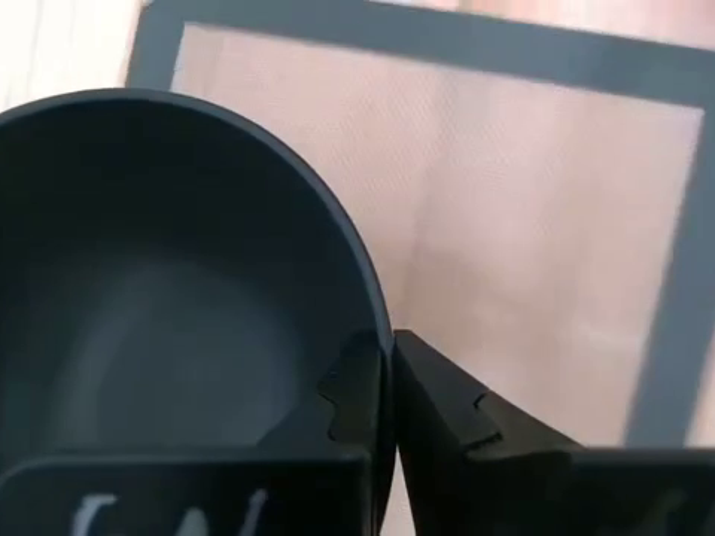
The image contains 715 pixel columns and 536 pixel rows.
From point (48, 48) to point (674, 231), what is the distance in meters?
0.325

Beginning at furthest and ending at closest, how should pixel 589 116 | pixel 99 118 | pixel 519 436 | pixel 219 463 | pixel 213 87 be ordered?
pixel 213 87
pixel 589 116
pixel 99 118
pixel 519 436
pixel 219 463

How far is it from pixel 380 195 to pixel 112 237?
0.407 ft

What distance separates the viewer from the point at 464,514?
0.060m

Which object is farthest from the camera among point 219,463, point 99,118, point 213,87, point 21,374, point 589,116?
point 213,87

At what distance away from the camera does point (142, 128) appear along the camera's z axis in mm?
125

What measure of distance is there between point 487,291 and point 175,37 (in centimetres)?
20.1

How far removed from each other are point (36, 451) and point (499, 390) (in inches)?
7.17

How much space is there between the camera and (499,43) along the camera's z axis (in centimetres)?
22.6

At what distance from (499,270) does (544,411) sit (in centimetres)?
6.7

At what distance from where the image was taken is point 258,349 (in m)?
0.148

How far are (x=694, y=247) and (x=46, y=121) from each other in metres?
0.248

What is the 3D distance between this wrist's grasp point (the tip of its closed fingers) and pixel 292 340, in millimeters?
44

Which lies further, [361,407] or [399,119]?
[399,119]

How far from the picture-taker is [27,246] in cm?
13.8

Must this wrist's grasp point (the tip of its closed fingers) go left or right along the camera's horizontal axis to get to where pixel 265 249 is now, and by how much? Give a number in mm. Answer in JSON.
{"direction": "left", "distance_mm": 34}

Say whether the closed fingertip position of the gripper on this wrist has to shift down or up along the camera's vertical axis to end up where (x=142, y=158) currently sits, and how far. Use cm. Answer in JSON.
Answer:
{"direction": "up", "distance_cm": 5.0}

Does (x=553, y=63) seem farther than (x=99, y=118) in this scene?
Yes

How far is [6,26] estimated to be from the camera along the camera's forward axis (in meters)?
0.257

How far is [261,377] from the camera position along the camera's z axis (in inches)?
5.81

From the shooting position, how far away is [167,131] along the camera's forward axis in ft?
0.409

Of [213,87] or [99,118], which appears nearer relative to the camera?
[99,118]

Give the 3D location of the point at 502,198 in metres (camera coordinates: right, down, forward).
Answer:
(0.067, -0.032, 0.224)

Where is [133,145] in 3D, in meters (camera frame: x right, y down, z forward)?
(-0.060, -0.033, 0.128)

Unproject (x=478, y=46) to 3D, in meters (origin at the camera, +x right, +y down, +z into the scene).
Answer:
(0.056, -0.103, 0.227)

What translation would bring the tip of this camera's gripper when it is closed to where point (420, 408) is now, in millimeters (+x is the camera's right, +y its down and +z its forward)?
(3, 2, -32)

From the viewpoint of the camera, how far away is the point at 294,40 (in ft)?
0.779
